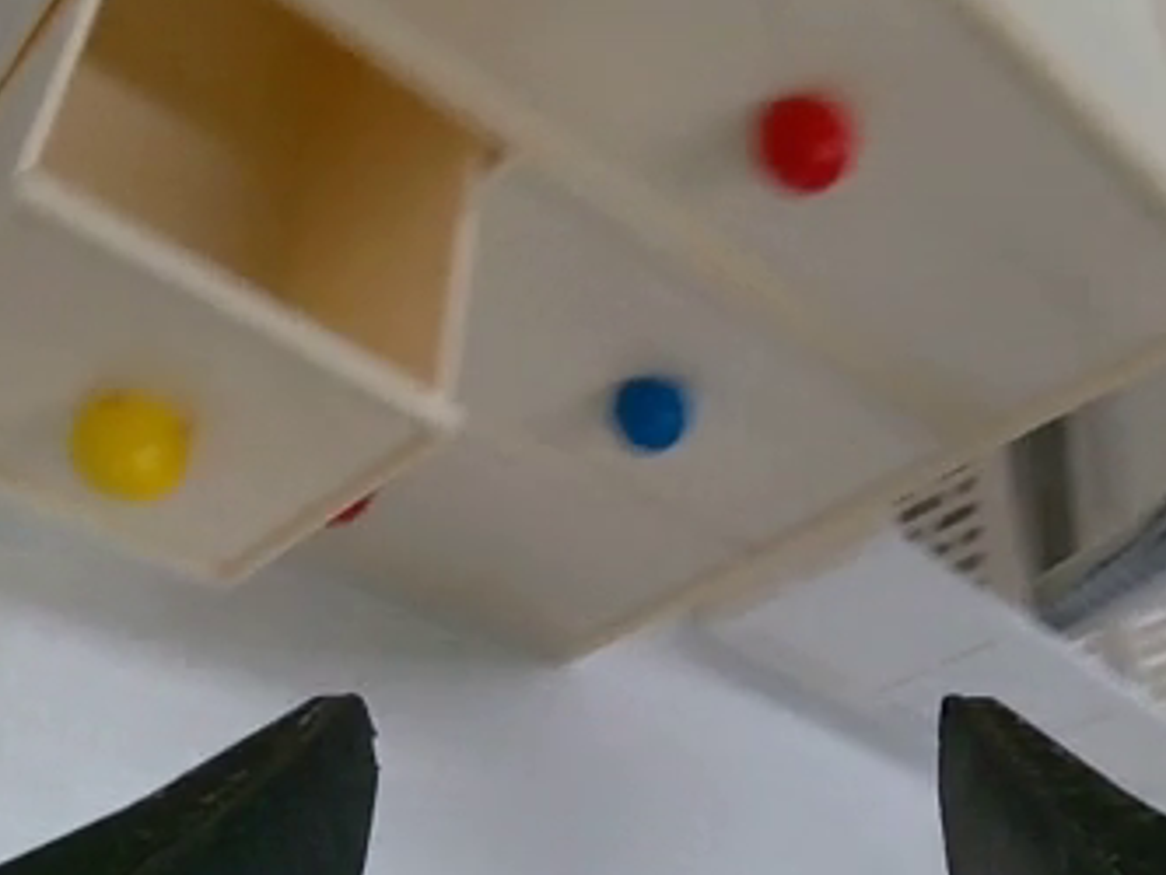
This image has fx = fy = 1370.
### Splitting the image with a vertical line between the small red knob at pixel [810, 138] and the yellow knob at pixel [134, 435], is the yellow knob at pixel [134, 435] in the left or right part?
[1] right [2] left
2

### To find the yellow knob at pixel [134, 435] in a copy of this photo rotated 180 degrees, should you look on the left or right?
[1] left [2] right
2

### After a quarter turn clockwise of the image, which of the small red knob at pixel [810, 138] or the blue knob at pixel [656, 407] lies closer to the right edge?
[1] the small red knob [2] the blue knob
1

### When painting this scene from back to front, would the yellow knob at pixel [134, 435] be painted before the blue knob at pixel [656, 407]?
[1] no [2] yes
1

